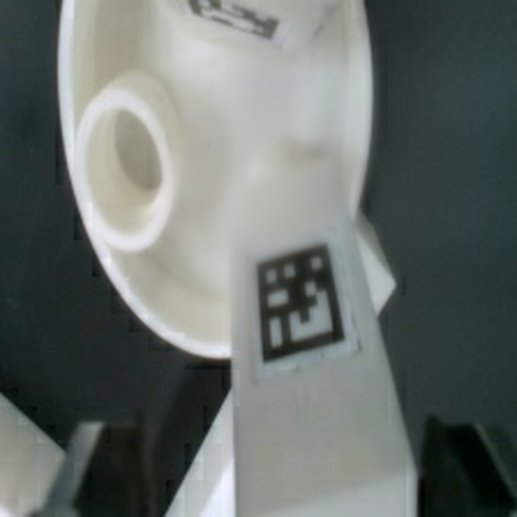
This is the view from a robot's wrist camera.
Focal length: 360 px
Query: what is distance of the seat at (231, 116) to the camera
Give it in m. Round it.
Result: It's roughly 0.14 m from the lens.
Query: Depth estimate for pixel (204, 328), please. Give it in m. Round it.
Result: Approximately 0.15 m.
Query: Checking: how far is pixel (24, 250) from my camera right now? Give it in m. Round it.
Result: It's about 0.16 m away.
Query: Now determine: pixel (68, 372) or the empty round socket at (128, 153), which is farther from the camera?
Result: Pixel (68, 372), by depth.
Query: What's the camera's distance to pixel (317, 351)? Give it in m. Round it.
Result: It's 0.09 m away.
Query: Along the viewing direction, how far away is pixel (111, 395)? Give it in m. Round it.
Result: I'd estimate 0.18 m.
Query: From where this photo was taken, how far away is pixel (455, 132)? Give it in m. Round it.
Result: It's about 0.15 m away.
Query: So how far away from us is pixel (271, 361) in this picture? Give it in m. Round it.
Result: It's about 0.09 m away.
